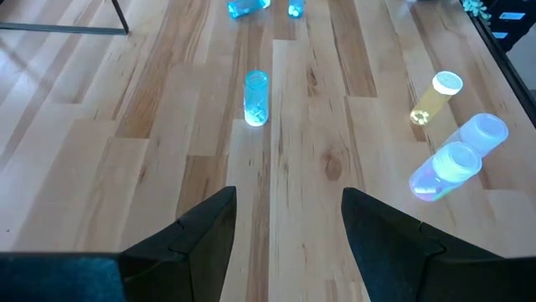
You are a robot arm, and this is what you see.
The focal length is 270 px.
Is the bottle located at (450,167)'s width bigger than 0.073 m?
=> nope
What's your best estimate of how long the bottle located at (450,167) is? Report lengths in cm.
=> roughly 6.6 cm
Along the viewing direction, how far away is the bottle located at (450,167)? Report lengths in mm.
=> roughly 222 mm
